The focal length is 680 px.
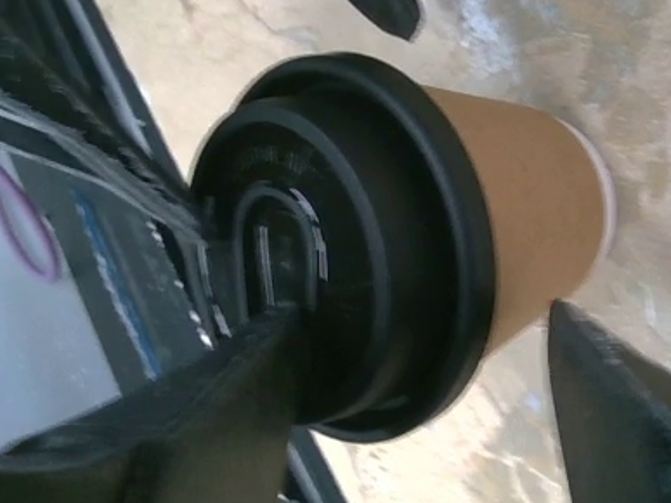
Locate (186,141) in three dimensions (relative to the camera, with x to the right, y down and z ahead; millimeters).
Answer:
(-77, -58, 371)

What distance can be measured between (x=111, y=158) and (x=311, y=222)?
0.135ft

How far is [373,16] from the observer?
6.93 inches

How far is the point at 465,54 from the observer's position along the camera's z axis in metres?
0.230

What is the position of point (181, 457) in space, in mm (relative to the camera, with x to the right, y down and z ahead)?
(-17, 24, 82)

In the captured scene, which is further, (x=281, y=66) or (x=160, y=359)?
(x=160, y=359)

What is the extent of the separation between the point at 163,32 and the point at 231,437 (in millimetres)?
315

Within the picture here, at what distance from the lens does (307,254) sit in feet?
0.463

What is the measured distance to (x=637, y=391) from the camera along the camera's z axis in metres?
0.089

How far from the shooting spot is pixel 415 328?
131mm

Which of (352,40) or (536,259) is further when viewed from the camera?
(352,40)

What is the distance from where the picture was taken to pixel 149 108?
0.394 meters

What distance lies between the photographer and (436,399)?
0.138 metres

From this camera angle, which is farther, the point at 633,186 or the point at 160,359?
the point at 160,359

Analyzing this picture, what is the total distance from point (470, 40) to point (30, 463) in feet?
0.653

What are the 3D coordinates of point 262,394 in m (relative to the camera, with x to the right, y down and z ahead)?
(-0.012, 0.024, 0.119)

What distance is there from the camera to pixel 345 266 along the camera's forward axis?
134mm

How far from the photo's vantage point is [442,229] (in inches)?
5.15

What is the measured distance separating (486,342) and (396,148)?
0.043 m

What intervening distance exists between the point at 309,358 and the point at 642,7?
5.32 inches

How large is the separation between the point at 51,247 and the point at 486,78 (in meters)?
0.378

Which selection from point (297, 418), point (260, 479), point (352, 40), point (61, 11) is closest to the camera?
point (260, 479)

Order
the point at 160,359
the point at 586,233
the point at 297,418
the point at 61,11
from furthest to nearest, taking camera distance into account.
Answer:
the point at 61,11 > the point at 160,359 > the point at 586,233 > the point at 297,418
